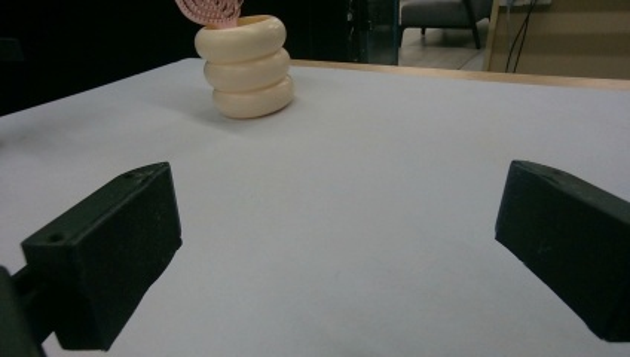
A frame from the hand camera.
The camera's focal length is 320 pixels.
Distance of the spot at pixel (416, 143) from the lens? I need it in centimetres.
28.6 centimetres

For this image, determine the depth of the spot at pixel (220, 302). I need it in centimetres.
17.3 centimetres

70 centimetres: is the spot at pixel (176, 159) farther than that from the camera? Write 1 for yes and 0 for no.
0

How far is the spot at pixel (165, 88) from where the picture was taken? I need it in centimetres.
54.2 centimetres

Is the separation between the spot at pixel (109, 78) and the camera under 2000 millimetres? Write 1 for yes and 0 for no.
1

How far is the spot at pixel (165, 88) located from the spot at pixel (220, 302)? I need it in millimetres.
473 millimetres

